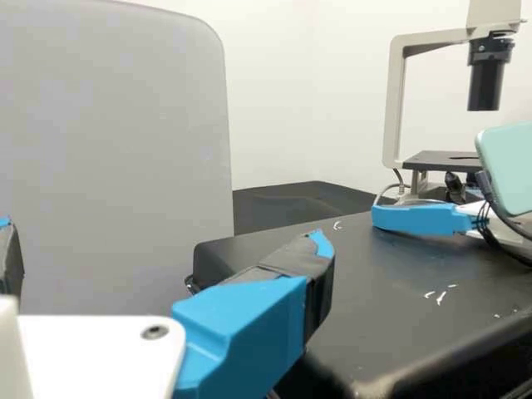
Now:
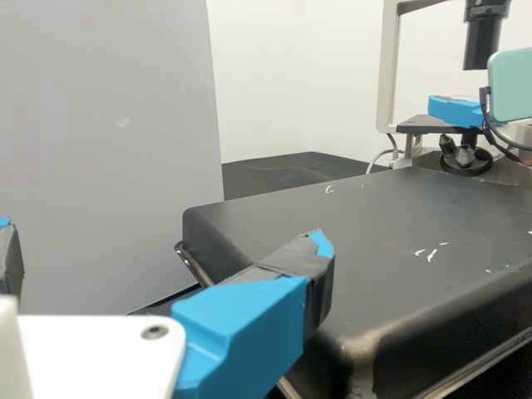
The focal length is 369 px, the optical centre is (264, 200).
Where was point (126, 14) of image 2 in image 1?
[149, 59]
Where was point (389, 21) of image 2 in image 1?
[395, 61]
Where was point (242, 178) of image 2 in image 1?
[249, 207]
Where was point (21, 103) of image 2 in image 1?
[47, 140]
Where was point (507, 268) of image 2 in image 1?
[515, 314]
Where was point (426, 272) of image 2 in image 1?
[435, 315]
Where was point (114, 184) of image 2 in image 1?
[129, 217]
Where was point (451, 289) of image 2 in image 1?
[461, 334]
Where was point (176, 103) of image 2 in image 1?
[192, 140]
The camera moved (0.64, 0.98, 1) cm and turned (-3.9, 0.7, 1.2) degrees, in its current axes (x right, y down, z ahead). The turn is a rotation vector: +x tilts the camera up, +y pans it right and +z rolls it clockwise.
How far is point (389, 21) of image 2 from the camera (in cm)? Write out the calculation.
Match in image 1: (395, 61)
Lens distortion: small
With the camera's turn undone = (395, 61) rotated by (3.9, -0.7, -1.2) degrees = (390, 29)
Disparity in y = 29 - 21 = 8 px, too small to triangulate
Estimated depth: about 55.6 cm
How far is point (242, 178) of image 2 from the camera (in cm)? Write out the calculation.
Match in image 1: (249, 207)
Lens distortion: small
With the camera's turn undone = (249, 207) rotated by (3.9, -0.7, -1.2) degrees = (244, 182)
Disparity in y = 182 - 178 = 4 px, too small to triangulate
Estimated depth: about 98.4 cm
